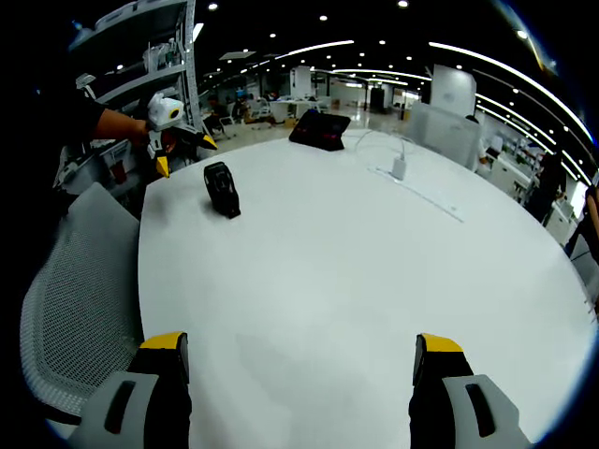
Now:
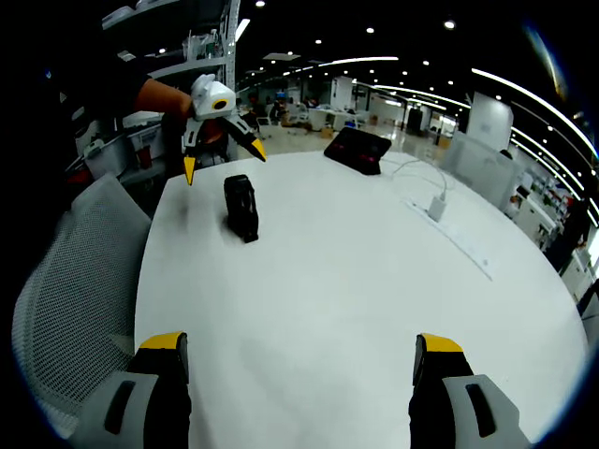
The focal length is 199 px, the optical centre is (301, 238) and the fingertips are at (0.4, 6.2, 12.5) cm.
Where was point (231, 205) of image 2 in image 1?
[212, 189]
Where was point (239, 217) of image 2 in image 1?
[220, 198]
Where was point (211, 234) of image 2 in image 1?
[197, 218]
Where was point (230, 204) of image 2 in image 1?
[211, 188]
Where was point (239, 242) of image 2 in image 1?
[223, 219]
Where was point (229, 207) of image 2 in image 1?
[210, 192]
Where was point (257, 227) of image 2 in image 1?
[238, 203]
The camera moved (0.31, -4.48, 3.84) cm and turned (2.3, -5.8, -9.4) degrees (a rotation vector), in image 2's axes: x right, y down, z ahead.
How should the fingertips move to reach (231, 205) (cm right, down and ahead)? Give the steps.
Match in image 1: (212, 189)
Lens distortion: too large to triangulate
Depth by eye ≈ 30.6 cm
Right of the camera ≈ -11.3 cm
Down from the camera ≈ -5.5 cm
From the fingertips = (right, down, depth) - fingertips = (-11.3, -5.5, 30.6) - (0.4, 6.2, 12.5) = (-11.7, -11.7, 18.1) cm
Would the fingertips close on that exact spot? no
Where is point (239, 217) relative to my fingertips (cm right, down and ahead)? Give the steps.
Match in image 1: (220, 198)
Lens distortion: too large to triangulate
Depth by eye ≈ 30.4 cm
Right of the camera ≈ -9.9 cm
Down from the camera ≈ -3.4 cm
From the fingertips = (right, down, depth) - fingertips = (-9.9, -3.4, 30.4) - (0.4, 6.2, 12.5) = (-10.3, -9.6, 17.9) cm
Would the fingertips close on that exact spot? no
